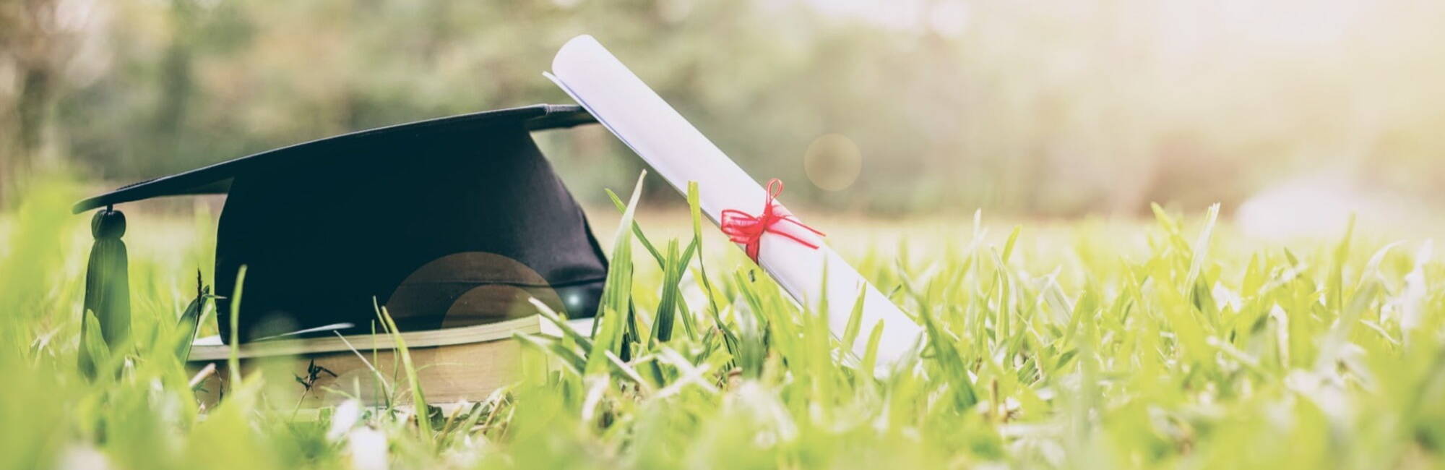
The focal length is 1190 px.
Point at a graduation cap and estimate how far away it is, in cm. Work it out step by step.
Location: (378, 230)
Endpoints: (92, 251), (582, 217)
Apparent span = √((582 − 92)² + (251 − 217)²) = 491 px
Physical span ≈ 26.7 cm
Depth = focal length × physical span ÷ apparent span = 1190 × 26.7 ÷ 491 = 64.7 cm
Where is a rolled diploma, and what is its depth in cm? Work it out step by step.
Location: (724, 191)
Endpoints: (562, 49), (906, 350)
Apparent span = √((906 − 562)² + (350 − 49)²) = 457 px
Physical span ≈ 22.4 cm
Depth = focal length × physical span ÷ apparent span = 1190 × 22.4 ÷ 457 = 58.3 cm
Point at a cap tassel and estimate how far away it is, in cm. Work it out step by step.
Location: (105, 283)
Endpoints: (91, 374), (111, 208)
Apparent span = √((111 − 91)² + (374 − 208)²) = 167 px
Physical span ≈ 8.0 cm
Depth = focal length × physical span ÷ apparent span = 1190 × 8.0 ÷ 167 = 57.0 cm
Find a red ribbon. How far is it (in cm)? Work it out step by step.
Location: (763, 223)
Endpoints: (719, 225), (821, 231)
Apparent span = √((821 − 719)² + (231 − 225)²) = 102 px
Physical span ≈ 4.9 cm
Depth = focal length × physical span ÷ apparent span = 1190 × 4.9 ÷ 102 = 57.2 cm
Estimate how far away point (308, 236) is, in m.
0.635
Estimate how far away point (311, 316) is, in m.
0.631
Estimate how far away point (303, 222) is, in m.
0.634
